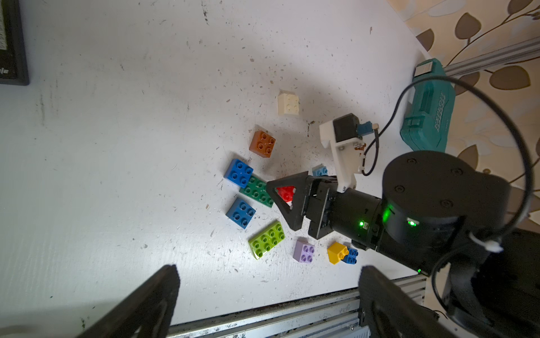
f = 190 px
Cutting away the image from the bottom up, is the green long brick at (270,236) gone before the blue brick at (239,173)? yes
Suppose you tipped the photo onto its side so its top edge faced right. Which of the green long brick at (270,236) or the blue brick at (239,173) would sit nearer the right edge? the blue brick
